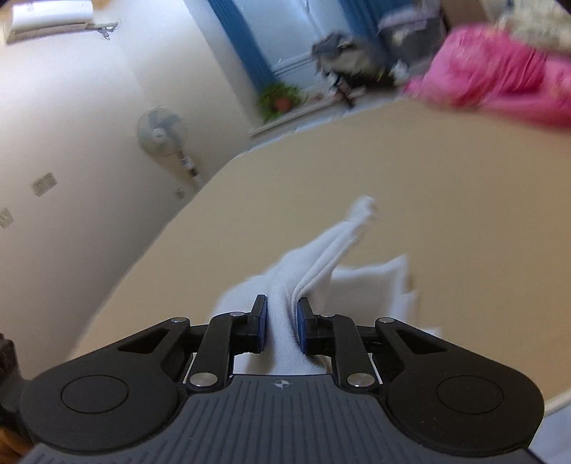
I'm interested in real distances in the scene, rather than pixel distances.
### How far is the point at (450, 153) to the point at (52, 209)?
1.98 m

### please estimate depth for the point at (175, 54)
1.78 m

### If you stretched a string from the point at (175, 54) straight to the point at (263, 96), how long would it be?
0.92 m

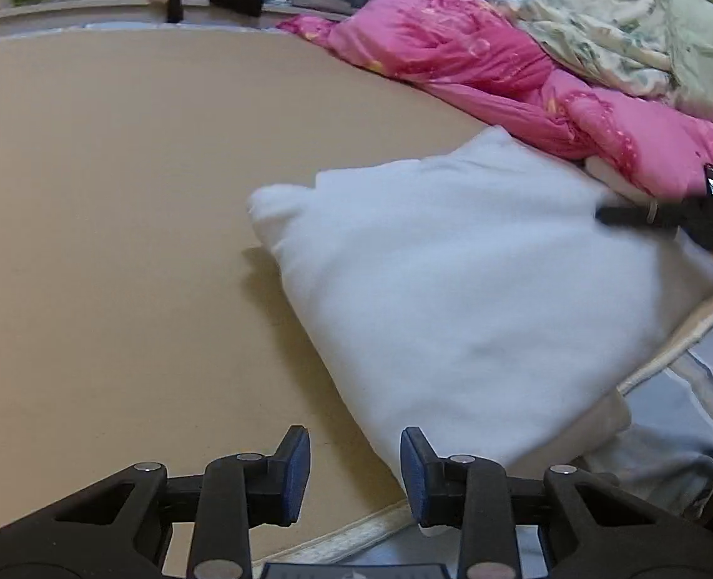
### How far is the point at (256, 426) to the point at (85, 185)?
0.33 m

### please estimate depth for the point at (256, 426)
0.25 m

### If you stretched a string from the point at (544, 13) straight to the point at (544, 145), how long would it be?
0.45 m

